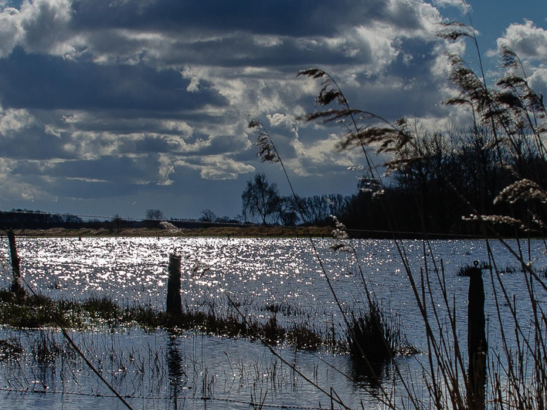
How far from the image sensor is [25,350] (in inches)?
444

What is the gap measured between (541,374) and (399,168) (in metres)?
1.48

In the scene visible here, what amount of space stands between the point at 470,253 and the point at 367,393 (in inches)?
1924

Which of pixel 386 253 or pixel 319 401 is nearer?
pixel 319 401

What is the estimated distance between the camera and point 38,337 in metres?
12.4

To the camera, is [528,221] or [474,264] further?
[474,264]

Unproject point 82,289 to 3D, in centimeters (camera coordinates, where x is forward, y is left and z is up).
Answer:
(2881, 762, -339)

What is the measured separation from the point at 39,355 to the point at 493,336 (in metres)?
8.00

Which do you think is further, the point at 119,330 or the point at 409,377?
the point at 119,330

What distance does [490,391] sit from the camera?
779cm

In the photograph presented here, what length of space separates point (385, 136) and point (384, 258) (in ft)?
219

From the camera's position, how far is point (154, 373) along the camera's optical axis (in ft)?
33.1

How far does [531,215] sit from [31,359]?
27.4 feet

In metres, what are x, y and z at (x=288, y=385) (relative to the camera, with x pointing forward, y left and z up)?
(9.57, -0.19, -2.35)

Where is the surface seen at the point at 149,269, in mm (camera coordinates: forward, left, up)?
(60249, 10248, -5377)

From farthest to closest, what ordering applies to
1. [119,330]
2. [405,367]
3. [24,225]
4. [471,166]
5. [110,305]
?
1. [24,225]
2. [110,305]
3. [119,330]
4. [405,367]
5. [471,166]

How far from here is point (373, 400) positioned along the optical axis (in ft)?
28.2

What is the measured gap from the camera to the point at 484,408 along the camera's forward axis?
4.31m

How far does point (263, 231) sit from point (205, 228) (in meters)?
3.72

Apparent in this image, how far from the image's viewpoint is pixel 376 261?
6337cm

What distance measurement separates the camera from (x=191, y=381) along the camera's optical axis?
31.4ft

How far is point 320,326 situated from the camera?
16.0m

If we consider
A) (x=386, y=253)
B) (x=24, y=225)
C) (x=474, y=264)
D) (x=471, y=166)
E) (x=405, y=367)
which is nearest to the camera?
(x=471, y=166)
